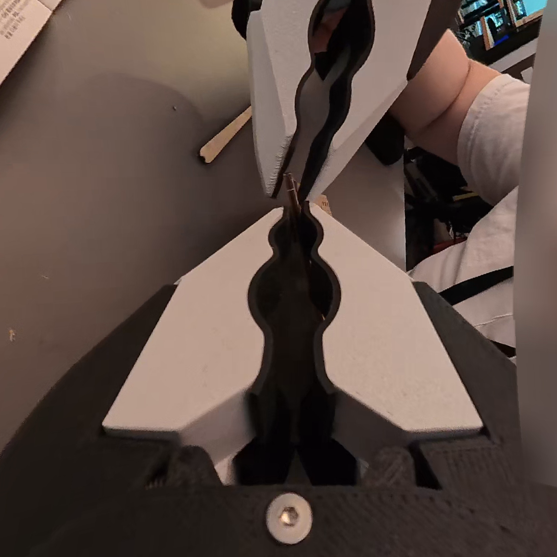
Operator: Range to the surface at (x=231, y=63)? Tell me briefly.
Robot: Around 24.7 centimetres.
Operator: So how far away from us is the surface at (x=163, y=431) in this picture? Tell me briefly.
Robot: Roughly 6.8 centimetres.
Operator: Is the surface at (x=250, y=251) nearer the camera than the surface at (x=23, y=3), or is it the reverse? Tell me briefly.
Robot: Pretty sure it's the surface at (x=250, y=251).
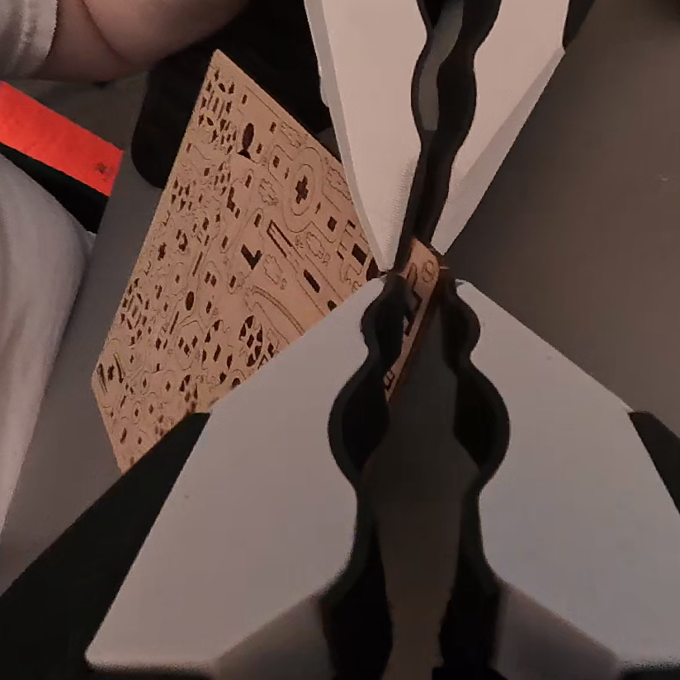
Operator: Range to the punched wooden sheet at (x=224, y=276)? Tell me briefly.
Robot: Around 21.9 centimetres.
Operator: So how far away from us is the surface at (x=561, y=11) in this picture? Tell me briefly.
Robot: Roughly 15.0 centimetres.
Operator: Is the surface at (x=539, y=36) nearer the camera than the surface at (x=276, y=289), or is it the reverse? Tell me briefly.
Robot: Pretty sure it's the surface at (x=539, y=36).
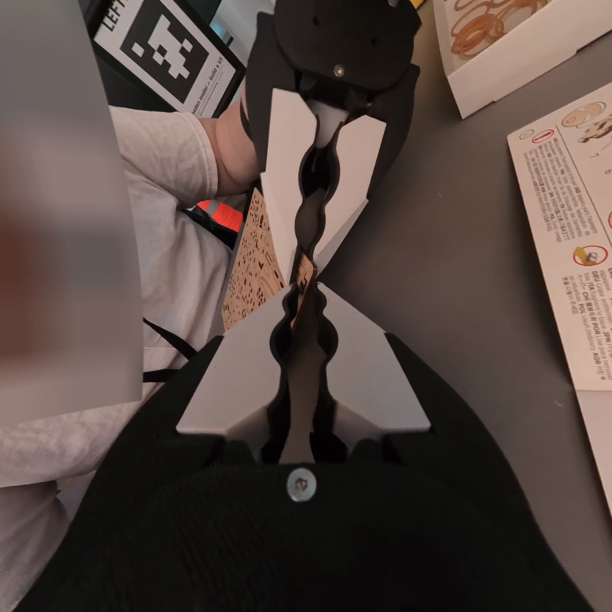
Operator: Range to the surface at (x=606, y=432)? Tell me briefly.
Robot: Around 8.8 centimetres.
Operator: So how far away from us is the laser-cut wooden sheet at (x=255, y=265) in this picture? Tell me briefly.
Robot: Roughly 23.5 centimetres.
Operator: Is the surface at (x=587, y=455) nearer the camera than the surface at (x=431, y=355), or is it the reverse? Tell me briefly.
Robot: Pretty sure it's the surface at (x=587, y=455).
